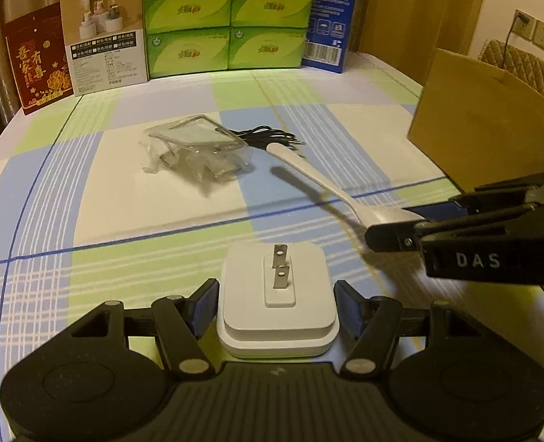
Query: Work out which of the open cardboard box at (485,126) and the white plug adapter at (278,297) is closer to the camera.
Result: Closer: the white plug adapter
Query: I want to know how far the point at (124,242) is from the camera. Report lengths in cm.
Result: Around 19.3 centimetres.
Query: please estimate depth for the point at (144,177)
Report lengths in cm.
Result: 24.1 centimetres from the camera.
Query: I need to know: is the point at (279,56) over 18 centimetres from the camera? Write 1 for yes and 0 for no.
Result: 1
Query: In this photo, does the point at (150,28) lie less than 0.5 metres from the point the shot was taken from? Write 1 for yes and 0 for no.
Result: 1
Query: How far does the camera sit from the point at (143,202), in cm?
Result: The point at (143,202) sits about 22.0 centimetres away.
